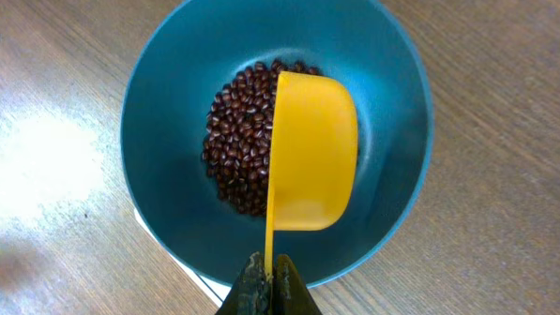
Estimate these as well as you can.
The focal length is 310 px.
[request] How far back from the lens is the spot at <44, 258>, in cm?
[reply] 31.2 centimetres
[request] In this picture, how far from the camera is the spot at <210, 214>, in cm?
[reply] 20.9 centimetres
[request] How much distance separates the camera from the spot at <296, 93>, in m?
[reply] 0.103 metres
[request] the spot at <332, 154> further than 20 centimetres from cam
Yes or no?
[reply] no
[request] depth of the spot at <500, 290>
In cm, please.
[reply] 21.9 centimetres
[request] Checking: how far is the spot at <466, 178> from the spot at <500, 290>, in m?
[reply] 0.082 metres
